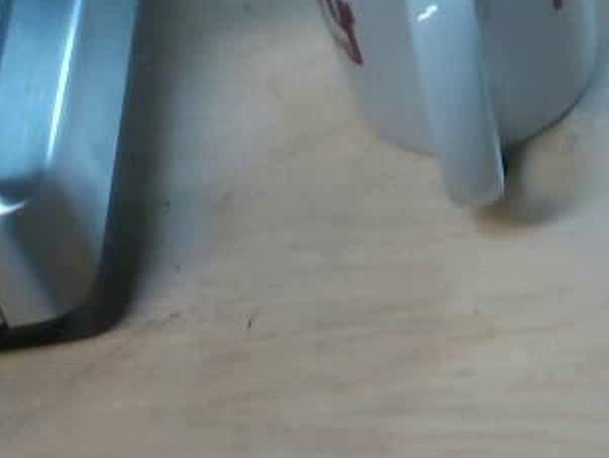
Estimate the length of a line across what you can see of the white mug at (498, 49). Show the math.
Physical span ≈ 7.8 cm
Edge pixels: (338, 49), (595, 49)
Span in the image = 595 − 338 = 257 px
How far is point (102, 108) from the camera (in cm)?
37.2
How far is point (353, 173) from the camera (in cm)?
38.2
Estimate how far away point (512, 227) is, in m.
0.359
